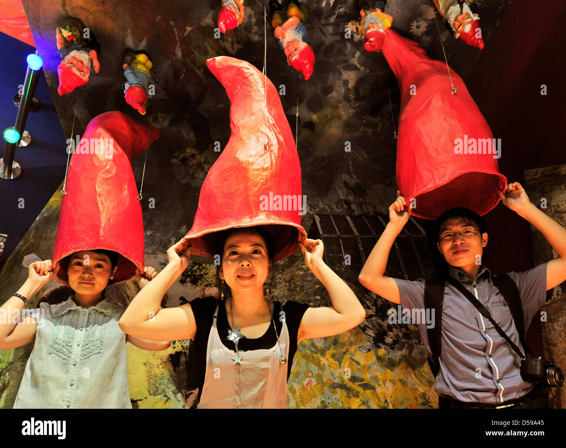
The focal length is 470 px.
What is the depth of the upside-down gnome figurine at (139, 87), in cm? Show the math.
Opposite edges: (141, 52), (133, 108)
Actual size ≈ 28.7 cm
Size in the image = √((141 - 133)² + (108 - 52)²) = 57 px
Depth = focal length × actual size / size in the image = 470 × 28.7 / 57 = 236.6 cm
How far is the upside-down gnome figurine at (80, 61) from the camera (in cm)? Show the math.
Opposite edges: (69, 17), (72, 91)
Actual size ≈ 35.9 cm
Size in the image = √((72 - 69)² + (91 - 17)²) = 74 px
Depth = focal length × actual size / size in the image = 470 × 35.9 / 74 = 228.0 cm
